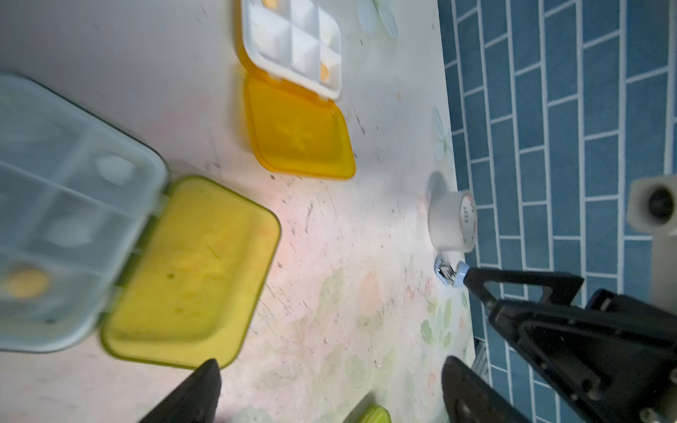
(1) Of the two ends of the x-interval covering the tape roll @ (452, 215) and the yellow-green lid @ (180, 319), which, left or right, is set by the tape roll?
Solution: Right
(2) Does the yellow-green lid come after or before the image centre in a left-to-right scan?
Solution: Before
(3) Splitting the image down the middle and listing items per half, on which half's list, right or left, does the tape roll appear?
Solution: Right
